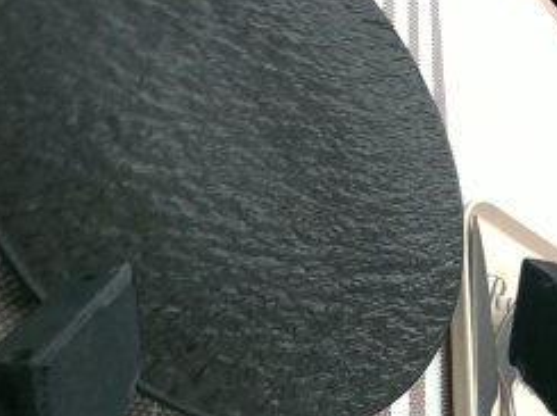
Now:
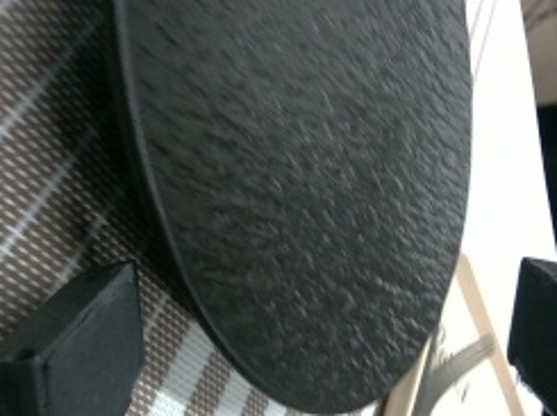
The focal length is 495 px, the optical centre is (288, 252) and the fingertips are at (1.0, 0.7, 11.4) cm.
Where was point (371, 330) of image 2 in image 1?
[380, 327]
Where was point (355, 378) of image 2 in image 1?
[372, 380]
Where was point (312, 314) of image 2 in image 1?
[301, 343]
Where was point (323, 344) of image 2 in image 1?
[323, 364]
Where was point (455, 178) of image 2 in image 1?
[431, 144]
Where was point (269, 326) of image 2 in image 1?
[248, 375]
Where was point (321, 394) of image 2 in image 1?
[329, 410]
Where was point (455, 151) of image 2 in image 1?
[421, 119]
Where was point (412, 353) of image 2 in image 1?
[438, 329]
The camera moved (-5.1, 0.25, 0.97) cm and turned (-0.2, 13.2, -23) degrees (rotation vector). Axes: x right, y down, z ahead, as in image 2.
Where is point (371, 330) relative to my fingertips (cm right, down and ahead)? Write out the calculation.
Same point in image 1: (380, 327)
Lens distortion: small
With the camera's turn undone = (380, 327) rotated by (0.2, -13.2, 23) degrees = (232, 332)
Parallax in x = 232 − 371 = -139 px
Pixels from centre = 232 − 288 = -56 px
Depth = (focal length × move right − pixels from centre × move ahead) ÷ parallax = (495 × (-5.1) − (-56) × 0.97) ÷ (-139) = (-2524.5 − (-54.32)) ÷ (-139) = -2470.18 ÷ (-139) = 17.8 cm
Right of the camera = (x − centre x) × depth ÷ focal length = (371 − 288) × 17.8 ÷ 495 = 3.0 cm
Down from the camera = (y − centre y) × depth ÷ focal length = (330 − 252) × 17.8 ÷ 495 = 2.8 cm
From the fingertips = (right, down, depth) − fingertips = (3.0, 2.8, 17.8) − (1.0, 0.7, 11.4) = (2.0, 2.1, 6.4) cm
Between the fingers? no
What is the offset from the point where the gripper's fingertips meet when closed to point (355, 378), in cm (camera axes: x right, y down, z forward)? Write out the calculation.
Same point in image 1: (372, 380)
Lens distortion: small
With the camera's turn undone = (372, 380) rotated by (0.2, -13.2, 23) degrees = (204, 378)
Parallax in x = 204 − 355 = -151 px
Pixels from centre = 204 − 288 = -84 px
Depth = (focal length × move right − pixels from centre × move ahead) ÷ parallax = (495 × (-5.1) − (-84) × 0.97) ÷ (-151) = (-2524.5 − (-81.48)) ÷ (-151) = -2443.02 ÷ (-151) = 16.2 cm
Right of the camera = (x − centre x) × depth ÷ focal length = (355 − 288) × 16.2 ÷ 495 = 2.2 cm
Down from the camera = (y − centre y) × depth ÷ focal length = (378 − 252) × 16.2 ÷ 495 = 4.1 cm
From the fingertips = (right, down, depth) − fingertips = (2.2, 4.1, 16.2) − (1.0, 0.7, 11.4) = (1.2, 3.4, 4.8) cm
Between the fingers? no
